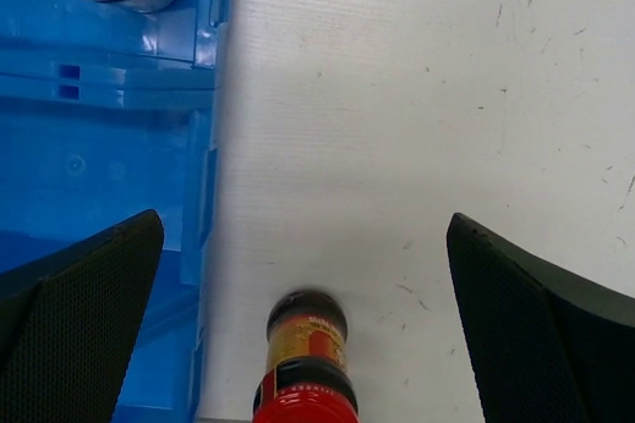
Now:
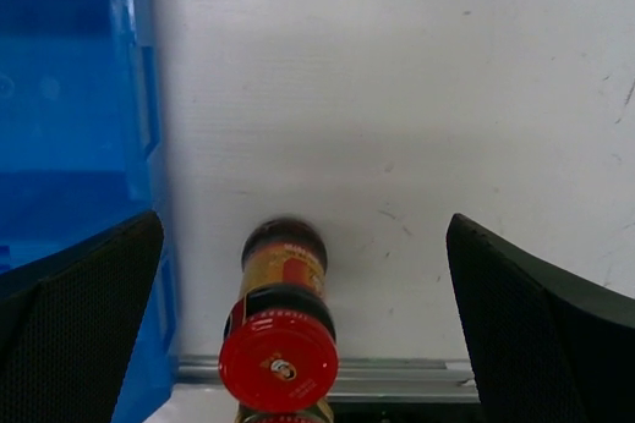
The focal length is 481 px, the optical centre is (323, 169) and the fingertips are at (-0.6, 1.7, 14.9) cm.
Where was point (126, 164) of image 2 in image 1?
[182, 246]
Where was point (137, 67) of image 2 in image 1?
[204, 166]
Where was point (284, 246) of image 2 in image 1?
[309, 318]
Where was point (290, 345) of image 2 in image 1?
[316, 418]
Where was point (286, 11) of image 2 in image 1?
[319, 103]
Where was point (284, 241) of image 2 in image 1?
[309, 313]
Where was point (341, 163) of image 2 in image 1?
[363, 239]
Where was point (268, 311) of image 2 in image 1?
[297, 385]
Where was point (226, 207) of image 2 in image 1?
[255, 277]
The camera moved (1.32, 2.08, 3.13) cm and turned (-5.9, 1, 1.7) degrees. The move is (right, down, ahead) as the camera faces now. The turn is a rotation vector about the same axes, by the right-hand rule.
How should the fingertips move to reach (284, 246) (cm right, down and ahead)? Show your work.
In image 1: (309, 318)
Lens distortion: small
With the camera's turn undone = (309, 318) rotated by (5.9, -1, -1.7) degrees = (305, 266)
Disparity in x = 305 - 284 = 21 px
Pixels from centre = 305 - 323 = -18 px
Depth = (focal length * move right - pixels from centre * move ahead) / disparity = (481 * 1.32 - (-18) * 3.13) / 21 = (634.92 - (-56.34)) / 21 = 691.26 / 21 = 32.9 cm
Right of the camera = (x - centre x) * depth / focal length = (284 - 323) * 32.9 / 481 = -2.7 cm
Down from the camera = (y - centre y) * depth / focal length = (246 - 169) * 32.9 / 481 = 5.3 cm
From the fingertips = (right, down, depth) - fingertips = (-2.7, 5.3, 32.9) - (-0.6, 1.7, 14.9) = (-2.1, 3.6, 18.0) cm
Would the fingertips close on that exact spot? no
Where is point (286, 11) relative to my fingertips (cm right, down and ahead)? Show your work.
In image 1: (319, 103)
Lens distortion: small
With the camera's turn undone = (319, 103) rotated by (5.9, -1, -1.7) degrees = (308, 52)
Disparity in y = 52 - 11 = 41 px
Pixels from centre = 52 - 169 = -117 px
Depth = (focal length * move down - pixels from centre * move ahead) / disparity = (481 * 2.08 - (-117) * 3.13) / 41 = (1000.48 - (-366.21)) / 41 = 1366.69 / 41 = 33.3 cm
Right of the camera = (x - centre x) * depth / focal length = (286 - 323) * 33.3 / 481 = -2.6 cm
Down from the camera = (y - centre y) * depth / focal length = (11 - 169) * 33.3 / 481 = -10.9 cm
From the fingertips = (right, down, depth) - fingertips = (-2.6, -10.9, 33.3) - (-0.6, 1.7, 14.9) = (-2.0, -12.6, 18.4) cm
Would the fingertips close on that exact spot? no
